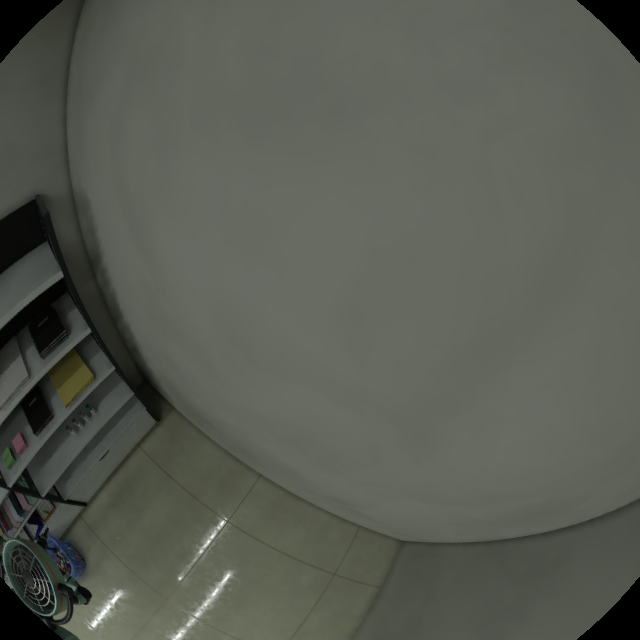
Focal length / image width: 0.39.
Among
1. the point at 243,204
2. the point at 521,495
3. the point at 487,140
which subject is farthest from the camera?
the point at 521,495

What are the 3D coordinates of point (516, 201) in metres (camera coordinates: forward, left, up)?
(0.134, -0.153, 0.093)

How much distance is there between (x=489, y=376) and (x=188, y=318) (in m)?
0.558

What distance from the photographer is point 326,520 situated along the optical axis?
128.8cm

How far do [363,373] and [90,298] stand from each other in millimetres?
1358

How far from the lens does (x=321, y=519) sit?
50.66 inches

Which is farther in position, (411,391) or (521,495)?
(521,495)

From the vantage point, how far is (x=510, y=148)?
0.113m

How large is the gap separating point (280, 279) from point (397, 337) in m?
0.156

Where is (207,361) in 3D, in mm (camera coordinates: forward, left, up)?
(583, 288, -106)

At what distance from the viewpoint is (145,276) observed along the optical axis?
50.4cm

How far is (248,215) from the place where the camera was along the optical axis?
264mm

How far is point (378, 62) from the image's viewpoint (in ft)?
0.375

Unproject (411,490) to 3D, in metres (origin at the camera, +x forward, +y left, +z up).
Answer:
(0.521, -0.245, -0.457)

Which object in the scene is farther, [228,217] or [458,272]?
[228,217]

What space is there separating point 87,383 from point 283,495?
1346mm

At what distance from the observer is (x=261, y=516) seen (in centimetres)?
121.3

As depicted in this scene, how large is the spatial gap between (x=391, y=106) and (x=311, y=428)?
56.8cm

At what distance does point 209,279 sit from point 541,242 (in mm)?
432

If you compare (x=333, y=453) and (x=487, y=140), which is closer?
(x=487, y=140)

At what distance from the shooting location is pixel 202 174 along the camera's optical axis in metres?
0.255

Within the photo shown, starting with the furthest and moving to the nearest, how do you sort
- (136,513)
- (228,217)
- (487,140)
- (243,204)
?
1. (136,513)
2. (228,217)
3. (243,204)
4. (487,140)

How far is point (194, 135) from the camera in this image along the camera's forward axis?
22.2 centimetres
